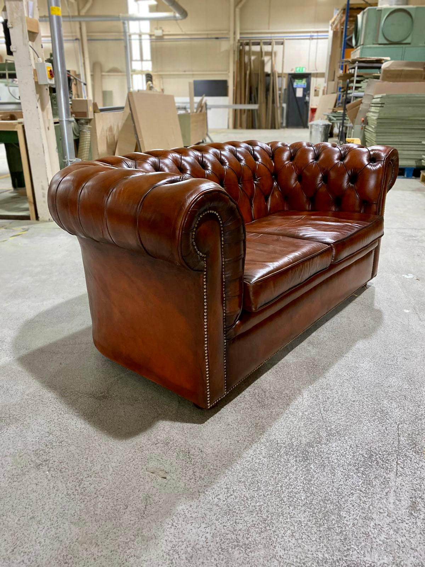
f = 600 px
What's the distance from my viewpoint to the tufted sofa backrest? Tell me briefly.
=> Estimated at 3.47 m.
